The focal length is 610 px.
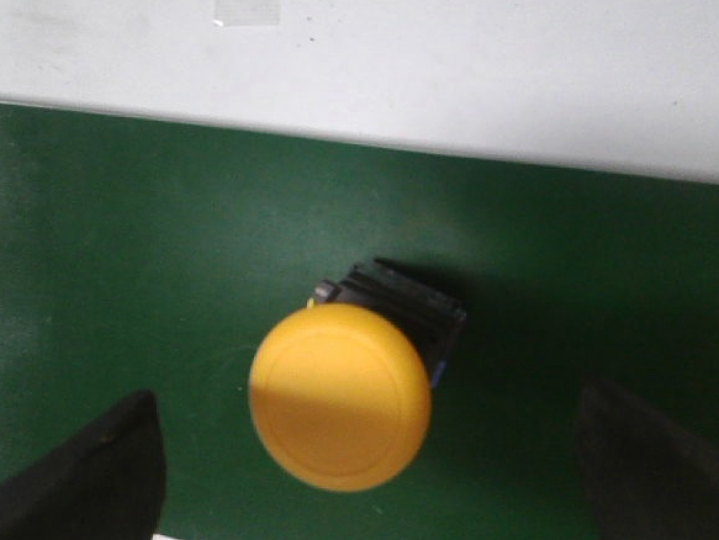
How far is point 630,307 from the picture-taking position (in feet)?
0.578

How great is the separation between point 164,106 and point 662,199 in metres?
0.211

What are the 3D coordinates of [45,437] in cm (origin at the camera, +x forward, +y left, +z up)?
(23.8, 12.1, -6.5)

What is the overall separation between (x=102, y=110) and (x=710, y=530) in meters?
0.285

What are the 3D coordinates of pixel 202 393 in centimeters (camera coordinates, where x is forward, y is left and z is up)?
(21.7, 5.6, -4.4)

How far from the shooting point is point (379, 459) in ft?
0.408

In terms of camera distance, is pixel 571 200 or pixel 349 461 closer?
pixel 349 461

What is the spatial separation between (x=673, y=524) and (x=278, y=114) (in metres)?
0.224

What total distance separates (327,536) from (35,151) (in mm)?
172

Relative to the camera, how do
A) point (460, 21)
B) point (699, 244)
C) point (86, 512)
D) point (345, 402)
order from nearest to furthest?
point (86, 512) → point (345, 402) → point (699, 244) → point (460, 21)

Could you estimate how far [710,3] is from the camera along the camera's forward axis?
0.727 ft

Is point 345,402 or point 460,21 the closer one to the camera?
point 345,402

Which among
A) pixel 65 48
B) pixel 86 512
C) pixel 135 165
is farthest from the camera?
pixel 65 48

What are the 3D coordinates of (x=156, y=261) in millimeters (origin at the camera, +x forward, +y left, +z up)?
(216, 72, 3)

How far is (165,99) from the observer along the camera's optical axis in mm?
276

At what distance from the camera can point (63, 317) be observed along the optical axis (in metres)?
0.229

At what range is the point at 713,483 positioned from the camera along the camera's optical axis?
77 millimetres

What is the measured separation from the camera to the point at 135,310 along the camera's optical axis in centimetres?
22.1

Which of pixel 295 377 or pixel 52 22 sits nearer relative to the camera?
pixel 295 377

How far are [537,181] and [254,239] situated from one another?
0.303ft

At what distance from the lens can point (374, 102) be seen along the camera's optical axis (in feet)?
0.837

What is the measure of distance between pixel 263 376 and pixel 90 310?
12.4 centimetres

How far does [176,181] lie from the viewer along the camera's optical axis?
21.0 cm
